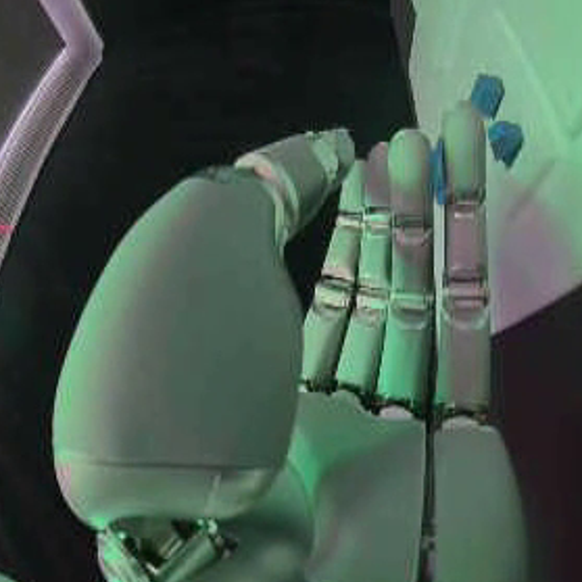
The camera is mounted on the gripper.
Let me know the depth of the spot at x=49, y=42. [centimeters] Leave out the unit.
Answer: 94.0
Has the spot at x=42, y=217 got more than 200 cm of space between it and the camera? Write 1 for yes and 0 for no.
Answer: 0
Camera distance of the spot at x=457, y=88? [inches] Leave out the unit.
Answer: 8.2
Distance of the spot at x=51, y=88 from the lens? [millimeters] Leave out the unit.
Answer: 976
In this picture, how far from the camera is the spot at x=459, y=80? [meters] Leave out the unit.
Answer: 0.202
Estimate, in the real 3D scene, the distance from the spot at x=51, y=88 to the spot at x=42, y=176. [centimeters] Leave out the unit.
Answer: 40.2
